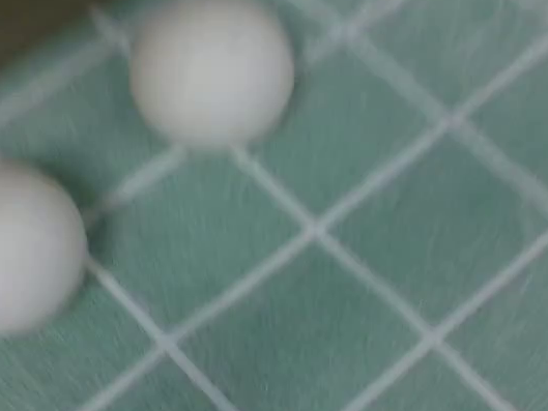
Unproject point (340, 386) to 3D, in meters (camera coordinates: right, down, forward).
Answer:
(0.018, 0.050, 0.254)

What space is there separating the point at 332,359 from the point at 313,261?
3.2cm

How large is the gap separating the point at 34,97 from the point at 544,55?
0.170 metres

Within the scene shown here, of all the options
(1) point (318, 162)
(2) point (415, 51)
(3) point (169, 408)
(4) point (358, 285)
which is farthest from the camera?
(2) point (415, 51)

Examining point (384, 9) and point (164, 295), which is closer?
point (164, 295)

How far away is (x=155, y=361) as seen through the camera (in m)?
0.255

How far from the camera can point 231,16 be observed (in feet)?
0.888

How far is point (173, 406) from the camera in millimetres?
248

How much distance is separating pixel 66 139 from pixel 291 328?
9.6 centimetres

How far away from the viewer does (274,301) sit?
268 mm

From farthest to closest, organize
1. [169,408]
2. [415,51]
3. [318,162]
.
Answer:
[415,51] > [318,162] > [169,408]

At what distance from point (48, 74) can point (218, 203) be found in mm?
76

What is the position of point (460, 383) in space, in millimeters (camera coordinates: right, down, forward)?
(51, 49, 256)

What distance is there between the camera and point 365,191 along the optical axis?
29.1cm

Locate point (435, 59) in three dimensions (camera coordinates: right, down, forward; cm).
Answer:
(5.4, -4.9, 32.4)

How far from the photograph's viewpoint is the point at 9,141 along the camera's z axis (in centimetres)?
29.4

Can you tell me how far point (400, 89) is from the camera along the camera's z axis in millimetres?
316

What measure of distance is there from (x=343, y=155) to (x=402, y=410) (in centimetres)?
8.6

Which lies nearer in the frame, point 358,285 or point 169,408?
point 169,408

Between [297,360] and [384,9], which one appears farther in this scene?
[384,9]

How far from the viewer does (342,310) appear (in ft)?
0.878

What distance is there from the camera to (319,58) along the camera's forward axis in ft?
1.057

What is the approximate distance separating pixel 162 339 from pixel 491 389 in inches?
3.60
